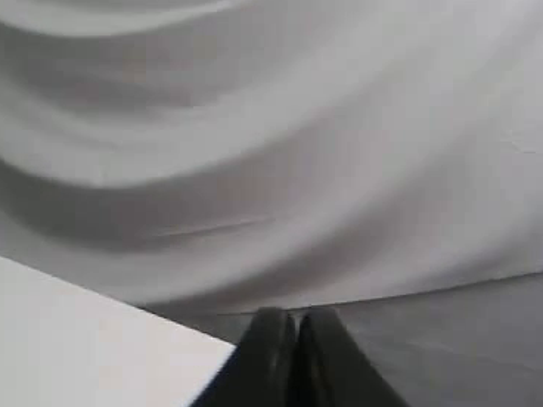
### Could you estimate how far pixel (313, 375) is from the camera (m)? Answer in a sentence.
The depth is 0.09 m.

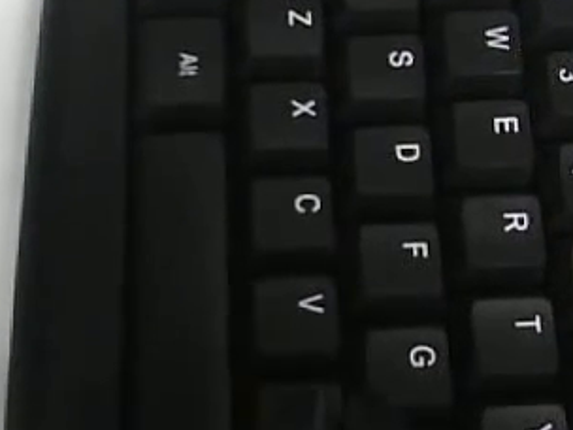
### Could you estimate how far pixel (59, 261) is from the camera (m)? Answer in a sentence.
The depth is 0.17 m.

